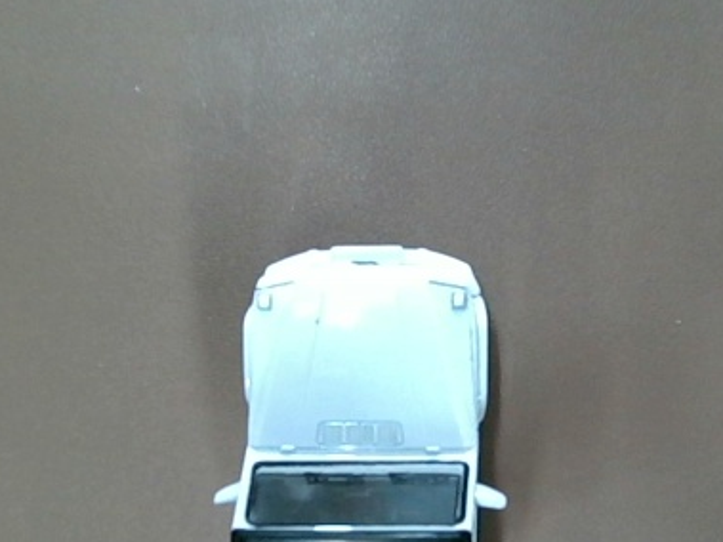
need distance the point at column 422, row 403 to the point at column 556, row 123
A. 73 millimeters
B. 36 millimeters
A. 73 millimeters
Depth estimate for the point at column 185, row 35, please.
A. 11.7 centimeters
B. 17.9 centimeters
B. 17.9 centimeters
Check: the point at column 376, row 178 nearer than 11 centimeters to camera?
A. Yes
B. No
B. No
